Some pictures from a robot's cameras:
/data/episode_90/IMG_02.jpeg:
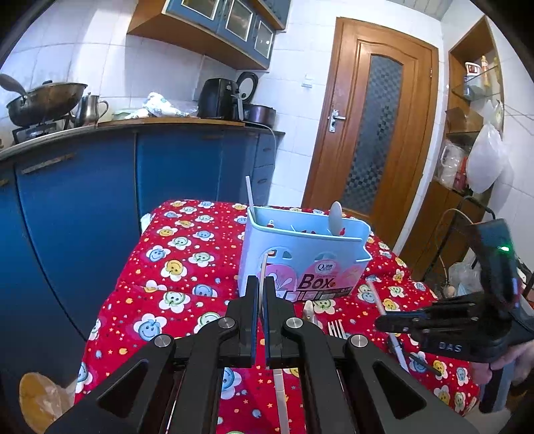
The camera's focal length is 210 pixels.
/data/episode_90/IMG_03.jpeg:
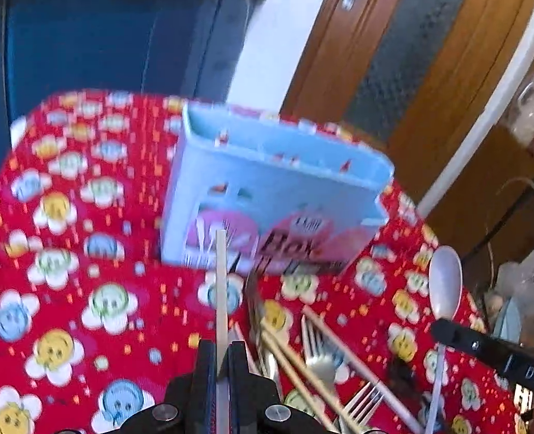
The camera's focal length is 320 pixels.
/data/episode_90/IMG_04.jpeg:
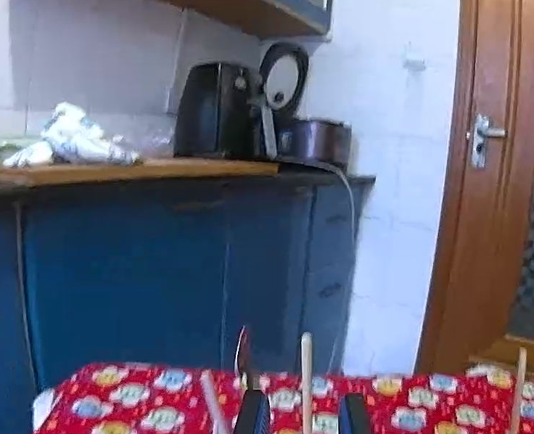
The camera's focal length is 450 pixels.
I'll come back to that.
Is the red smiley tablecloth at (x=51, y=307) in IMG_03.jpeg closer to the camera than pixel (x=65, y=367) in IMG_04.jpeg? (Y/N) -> Y
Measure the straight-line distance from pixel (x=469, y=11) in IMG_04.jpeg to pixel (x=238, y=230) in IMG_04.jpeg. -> 1108 mm
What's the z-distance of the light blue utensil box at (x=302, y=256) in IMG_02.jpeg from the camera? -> 240 mm
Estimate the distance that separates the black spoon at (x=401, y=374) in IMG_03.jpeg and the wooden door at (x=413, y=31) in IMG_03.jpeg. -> 1462 mm
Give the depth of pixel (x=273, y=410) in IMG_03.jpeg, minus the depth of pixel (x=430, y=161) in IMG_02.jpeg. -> -1021 mm
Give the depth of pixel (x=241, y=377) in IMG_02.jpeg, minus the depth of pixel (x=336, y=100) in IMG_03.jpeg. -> -1292 mm
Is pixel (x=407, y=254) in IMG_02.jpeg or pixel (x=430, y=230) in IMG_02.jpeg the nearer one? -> pixel (x=430, y=230) in IMG_02.jpeg
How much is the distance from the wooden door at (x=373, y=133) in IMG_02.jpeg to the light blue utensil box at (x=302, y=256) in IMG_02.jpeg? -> 1439 mm
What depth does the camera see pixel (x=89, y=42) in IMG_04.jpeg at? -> 1119 mm
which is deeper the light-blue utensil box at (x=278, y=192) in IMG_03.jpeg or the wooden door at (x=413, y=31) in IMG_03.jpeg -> the wooden door
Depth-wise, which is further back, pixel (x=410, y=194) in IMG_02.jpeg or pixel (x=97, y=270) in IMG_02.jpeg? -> pixel (x=410, y=194) in IMG_02.jpeg
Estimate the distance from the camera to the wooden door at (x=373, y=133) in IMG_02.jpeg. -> 1226 mm
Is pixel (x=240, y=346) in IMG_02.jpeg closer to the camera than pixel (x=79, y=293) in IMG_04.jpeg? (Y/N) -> Y
